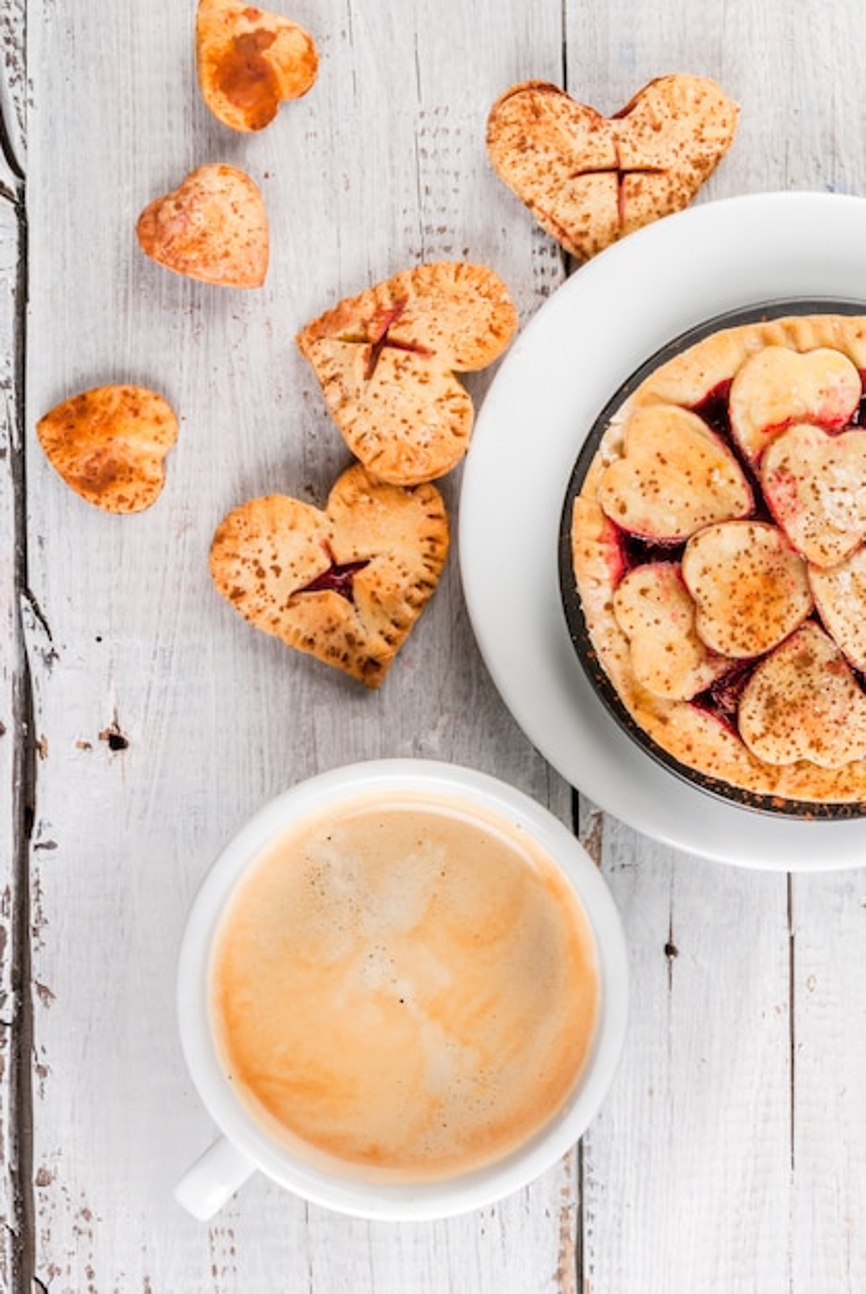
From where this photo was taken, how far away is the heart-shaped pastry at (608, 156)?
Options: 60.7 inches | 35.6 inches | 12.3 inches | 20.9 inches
20.9 inches
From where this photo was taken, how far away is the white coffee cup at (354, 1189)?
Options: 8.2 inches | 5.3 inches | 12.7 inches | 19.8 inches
19.8 inches
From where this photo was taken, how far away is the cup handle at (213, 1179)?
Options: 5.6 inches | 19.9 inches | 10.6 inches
19.9 inches
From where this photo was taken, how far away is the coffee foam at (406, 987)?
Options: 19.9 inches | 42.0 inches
19.9 inches
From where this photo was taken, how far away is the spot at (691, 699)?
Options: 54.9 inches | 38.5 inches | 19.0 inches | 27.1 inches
19.0 inches
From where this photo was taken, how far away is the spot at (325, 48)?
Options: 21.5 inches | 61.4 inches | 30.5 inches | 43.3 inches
21.5 inches
